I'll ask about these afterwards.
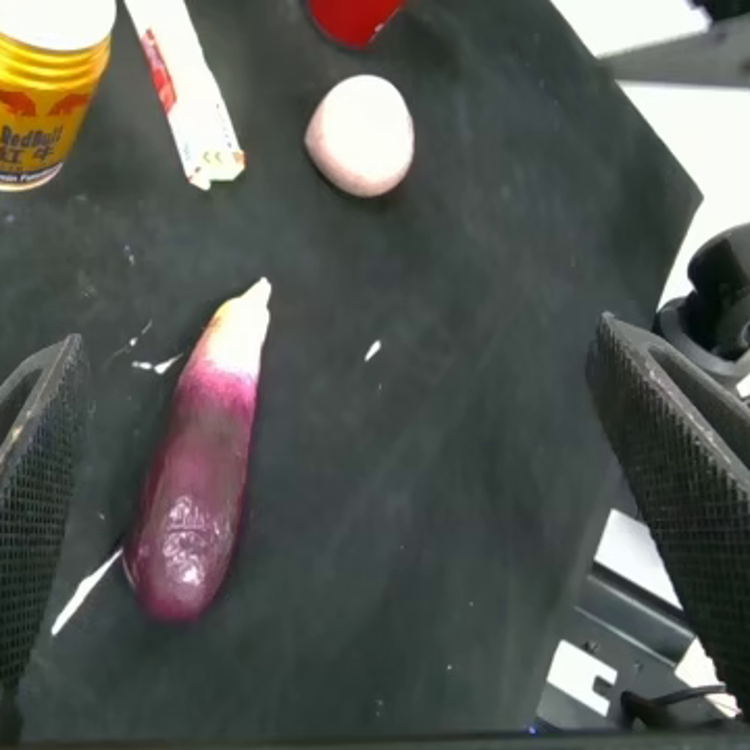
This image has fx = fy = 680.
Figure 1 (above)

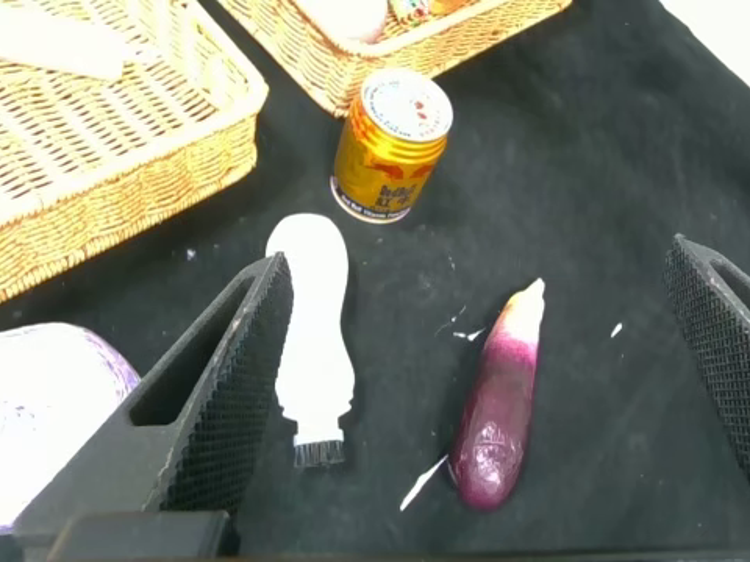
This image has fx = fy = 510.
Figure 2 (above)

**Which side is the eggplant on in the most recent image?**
right

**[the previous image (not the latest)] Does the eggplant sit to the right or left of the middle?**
left

